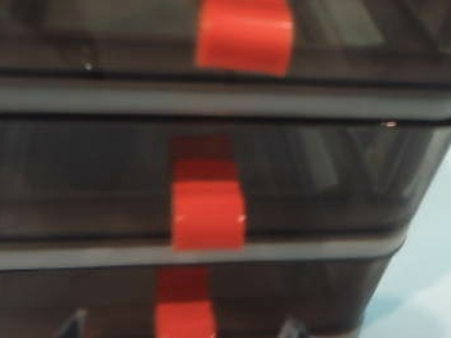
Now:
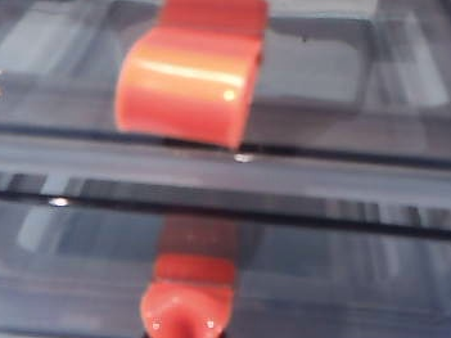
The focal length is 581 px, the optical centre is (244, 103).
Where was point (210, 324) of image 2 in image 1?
moved
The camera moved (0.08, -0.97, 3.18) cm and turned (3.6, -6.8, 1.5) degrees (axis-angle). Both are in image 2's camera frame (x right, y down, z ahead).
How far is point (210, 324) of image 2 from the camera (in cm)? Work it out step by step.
Same point in image 1: it moved, so can't triangulate
Depth ≈ 8.9 cm
